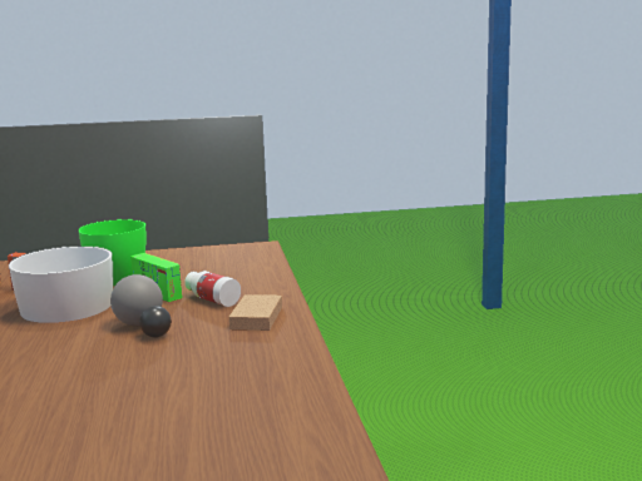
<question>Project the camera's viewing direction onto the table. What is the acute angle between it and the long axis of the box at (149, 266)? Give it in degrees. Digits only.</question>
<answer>44</answer>
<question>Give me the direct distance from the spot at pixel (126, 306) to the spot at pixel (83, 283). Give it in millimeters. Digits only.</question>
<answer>102</answer>
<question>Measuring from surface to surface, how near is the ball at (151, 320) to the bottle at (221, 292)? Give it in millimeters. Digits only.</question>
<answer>103</answer>
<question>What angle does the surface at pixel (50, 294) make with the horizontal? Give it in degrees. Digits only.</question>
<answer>86</answer>
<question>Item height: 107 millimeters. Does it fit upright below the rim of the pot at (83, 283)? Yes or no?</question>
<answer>No</answer>
